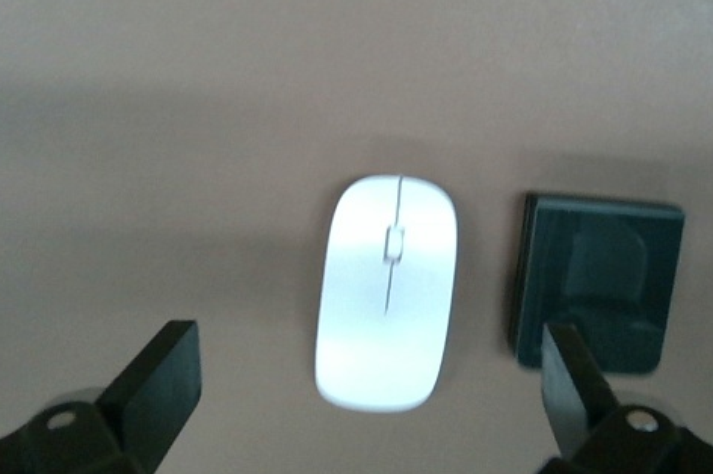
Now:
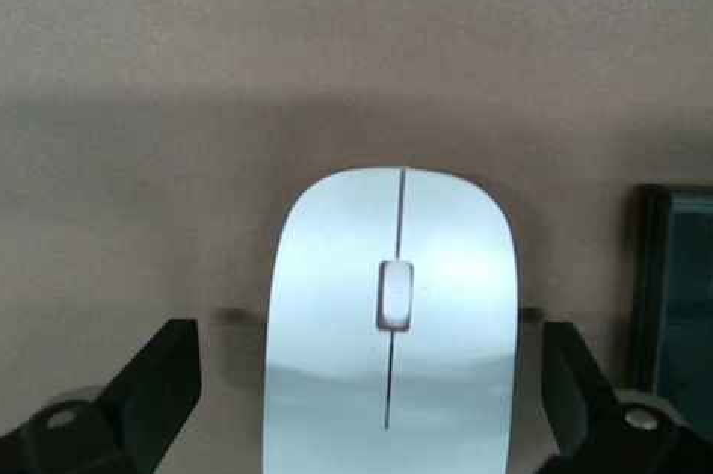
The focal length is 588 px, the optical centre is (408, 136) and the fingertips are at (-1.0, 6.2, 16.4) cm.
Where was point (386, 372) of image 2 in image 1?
[387, 283]
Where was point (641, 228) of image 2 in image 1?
[523, 218]
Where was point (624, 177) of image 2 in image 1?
[515, 184]
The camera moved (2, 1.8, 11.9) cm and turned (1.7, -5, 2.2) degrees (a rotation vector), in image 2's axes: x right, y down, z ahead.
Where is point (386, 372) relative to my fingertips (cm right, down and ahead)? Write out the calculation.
Match in image 1: (387, 283)
Lens distortion: small
With the camera's turn undone = (387, 283) rotated by (-1.7, 5, -2.2) degrees = (444, 302)
Disparity in y = 302 − 372 = -70 px
Pixels from centre = 302 − 136 = 166 px
Depth = (focal length × move down − pixels from centre × move ahead) ÷ disparity = (588 × 1.8 − 166 × 11.9) ÷ (-70) = (1058.4 − 1975.4) ÷ (-70) = -917 ÷ (-70) = 13.1 cm
Right of the camera = (x − centre x) × depth ÷ focal length = (386 − 408) × 13.1 ÷ 588 = -0.5 cm
Down from the camera = (y − centre y) × depth ÷ focal length = (372 − 136) × 13.1 ÷ 588 = 5.3 cm
Offset = (right, down, depth) − fingertips = (-0.5, 5.3, 13.1) − (-1.0, 6.2, 16.4) = (0.5, -0.9, -3.3) cm
If I closed now, would that point be between the fingertips? maybe
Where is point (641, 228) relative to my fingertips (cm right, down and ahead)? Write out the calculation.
Match in image 1: (523, 218)
Lens distortion: small
With the camera's turn undone = (523, 218) rotated by (-1.7, 5, -2.2) degrees = (582, 232)
Disparity in x = 582 − 641 = -59 px
Pixels from centre = 582 − 408 = 174 px
Depth = (focal length × move right − pixels from centre × move ahead) ÷ disparity = (588 × 2 − 174 × 11.9) ÷ (-59) = (1176 − 2070.6) ÷ (-59) = -894.6 ÷ (-59) = 15.2 cm
Right of the camera = (x − centre x) × depth ÷ focal length = (641 − 408) × 15.2 ÷ 588 = 6.0 cm
Down from the camera = (y − centre y) × depth ÷ focal length = (228 − 136) × 15.2 ÷ 588 = 2.4 cm
Offset = (right, down, depth) − fingertips = (6.0, 2.4, 15.2) − (-1.0, 6.2, 16.4) = (7.0, -3.8, -1.2) cm
If I closed now, would that point be between the fingertips? no
